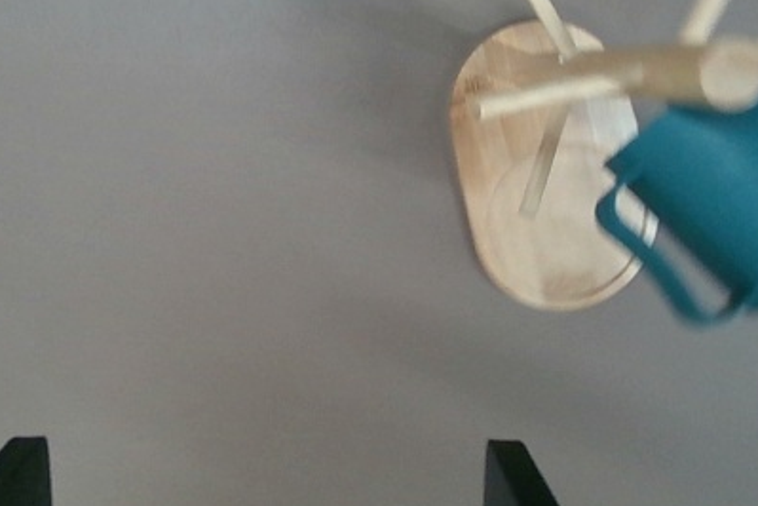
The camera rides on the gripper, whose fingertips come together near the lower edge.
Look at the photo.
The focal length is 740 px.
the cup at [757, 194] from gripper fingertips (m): 0.249
